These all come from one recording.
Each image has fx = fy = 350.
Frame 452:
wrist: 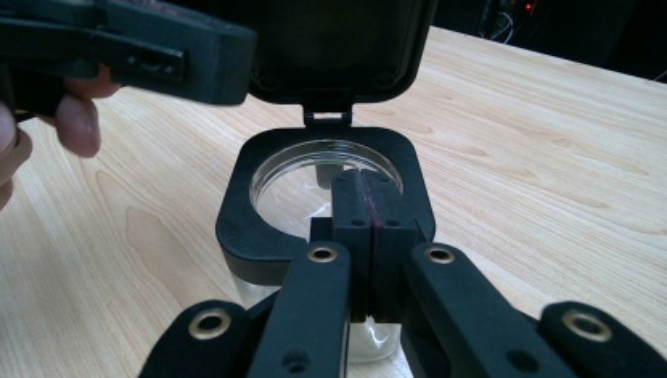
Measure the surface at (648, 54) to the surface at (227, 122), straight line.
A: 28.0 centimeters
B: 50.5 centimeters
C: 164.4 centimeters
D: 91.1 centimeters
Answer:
C: 164.4 centimeters
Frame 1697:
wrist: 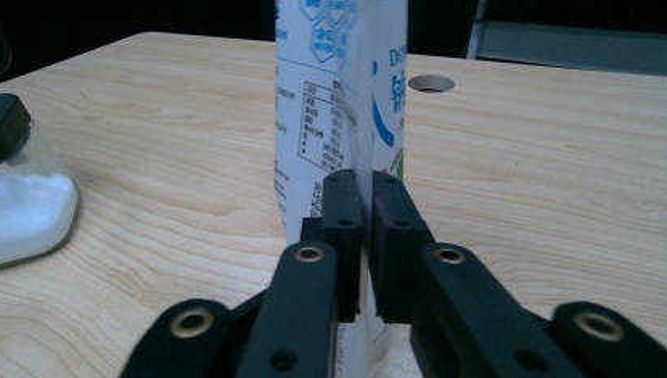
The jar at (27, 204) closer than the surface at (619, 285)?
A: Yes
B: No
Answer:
B: No
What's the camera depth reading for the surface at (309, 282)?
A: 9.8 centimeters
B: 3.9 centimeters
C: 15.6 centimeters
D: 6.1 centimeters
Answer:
D: 6.1 centimeters
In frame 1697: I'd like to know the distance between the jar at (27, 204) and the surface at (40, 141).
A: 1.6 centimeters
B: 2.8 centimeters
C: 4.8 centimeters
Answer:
C: 4.8 centimeters
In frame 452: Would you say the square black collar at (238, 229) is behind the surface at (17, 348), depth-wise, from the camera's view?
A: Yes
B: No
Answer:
B: No
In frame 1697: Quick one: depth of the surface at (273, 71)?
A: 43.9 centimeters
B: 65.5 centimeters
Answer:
A: 43.9 centimeters
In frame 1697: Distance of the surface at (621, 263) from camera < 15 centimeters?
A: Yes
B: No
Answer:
B: No
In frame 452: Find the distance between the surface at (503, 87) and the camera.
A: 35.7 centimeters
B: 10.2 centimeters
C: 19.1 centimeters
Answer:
A: 35.7 centimeters
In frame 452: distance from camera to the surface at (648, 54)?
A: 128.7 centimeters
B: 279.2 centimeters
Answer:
A: 128.7 centimeters
